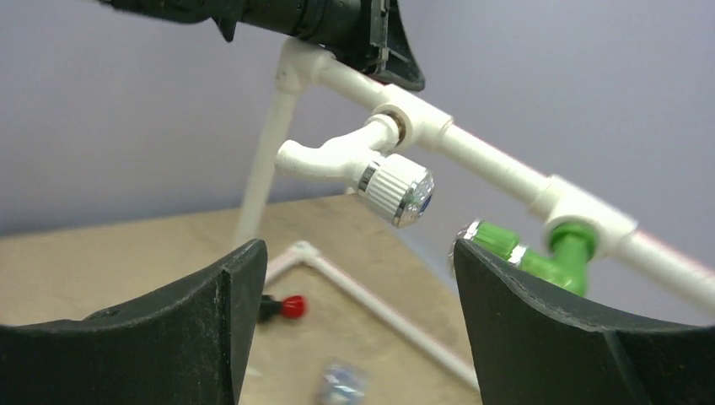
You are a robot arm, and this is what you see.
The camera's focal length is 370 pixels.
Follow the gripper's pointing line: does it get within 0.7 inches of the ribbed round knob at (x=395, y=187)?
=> No
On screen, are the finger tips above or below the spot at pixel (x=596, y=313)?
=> Above
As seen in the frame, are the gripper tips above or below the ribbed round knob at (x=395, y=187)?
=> Below
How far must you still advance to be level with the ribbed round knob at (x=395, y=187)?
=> 5.3 centimeters
